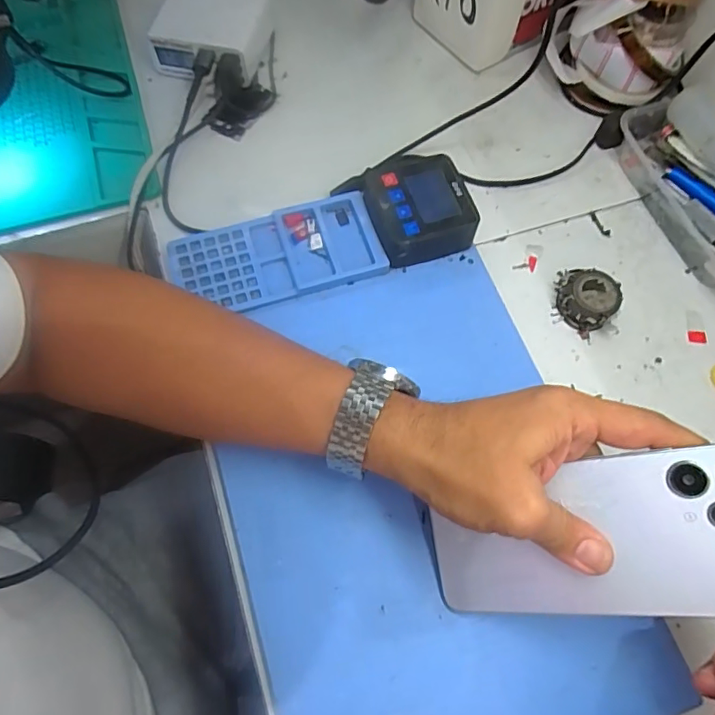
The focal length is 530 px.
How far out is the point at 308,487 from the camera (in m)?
0.325

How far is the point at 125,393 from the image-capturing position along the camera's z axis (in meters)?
0.300

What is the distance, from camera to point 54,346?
290 millimetres

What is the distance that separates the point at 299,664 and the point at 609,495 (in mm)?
190

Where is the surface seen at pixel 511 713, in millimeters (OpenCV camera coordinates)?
(83, 191, 282)

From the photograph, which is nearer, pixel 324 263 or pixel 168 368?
pixel 168 368

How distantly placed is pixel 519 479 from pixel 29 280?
0.276m

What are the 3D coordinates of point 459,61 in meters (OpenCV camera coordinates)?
(0.093, -0.271, 0.480)

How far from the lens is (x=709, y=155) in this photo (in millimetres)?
403

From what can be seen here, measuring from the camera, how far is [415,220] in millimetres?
373

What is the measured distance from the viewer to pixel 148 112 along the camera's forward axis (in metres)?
0.513

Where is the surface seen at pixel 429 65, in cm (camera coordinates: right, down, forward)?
(6.6, -26.9, 48.5)

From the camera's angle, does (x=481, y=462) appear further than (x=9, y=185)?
No

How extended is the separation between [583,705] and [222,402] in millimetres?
257

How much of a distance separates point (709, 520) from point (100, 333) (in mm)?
319

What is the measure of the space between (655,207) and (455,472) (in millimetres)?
313

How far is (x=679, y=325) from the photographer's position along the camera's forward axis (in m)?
0.390

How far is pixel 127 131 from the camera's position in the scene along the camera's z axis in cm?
45.0

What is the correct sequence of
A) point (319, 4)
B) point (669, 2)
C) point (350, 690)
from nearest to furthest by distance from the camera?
point (350, 690) < point (669, 2) < point (319, 4)

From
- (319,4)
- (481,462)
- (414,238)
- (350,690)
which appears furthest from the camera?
(319,4)

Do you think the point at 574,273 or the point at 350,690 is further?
the point at 574,273

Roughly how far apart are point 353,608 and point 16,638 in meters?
0.198

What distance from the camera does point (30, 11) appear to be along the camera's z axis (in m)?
0.514
